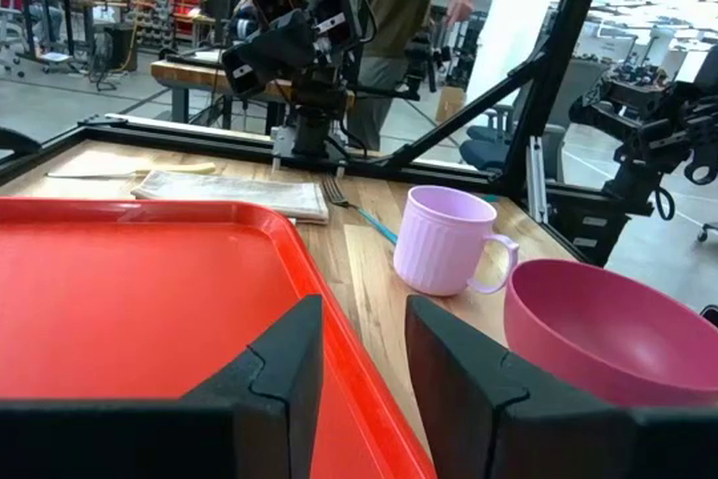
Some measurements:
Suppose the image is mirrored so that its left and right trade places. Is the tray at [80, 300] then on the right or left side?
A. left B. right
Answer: B
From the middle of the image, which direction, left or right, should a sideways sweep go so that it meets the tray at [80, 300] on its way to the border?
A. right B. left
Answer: B
